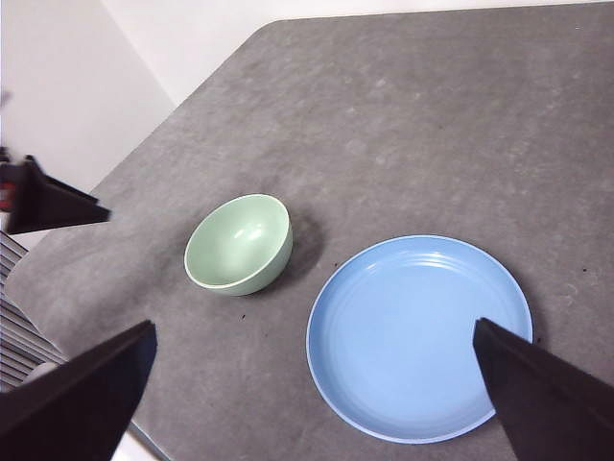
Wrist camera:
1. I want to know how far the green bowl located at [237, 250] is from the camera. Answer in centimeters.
56.5 cm
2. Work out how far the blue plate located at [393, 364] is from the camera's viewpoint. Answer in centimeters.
39.4 cm
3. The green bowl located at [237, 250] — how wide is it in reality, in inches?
5.3 in
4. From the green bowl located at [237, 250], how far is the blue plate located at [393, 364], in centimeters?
26.2 cm
